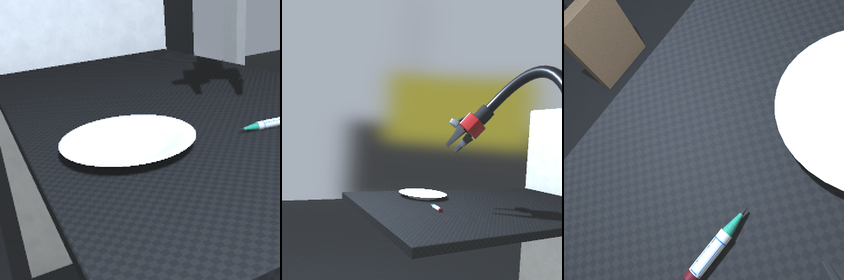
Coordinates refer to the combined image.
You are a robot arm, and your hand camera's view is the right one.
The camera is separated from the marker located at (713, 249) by 30.9cm.
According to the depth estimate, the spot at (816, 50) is 37.7cm from the camera.
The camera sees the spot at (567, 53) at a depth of 205.4cm.
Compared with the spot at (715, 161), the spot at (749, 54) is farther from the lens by 5.8cm.
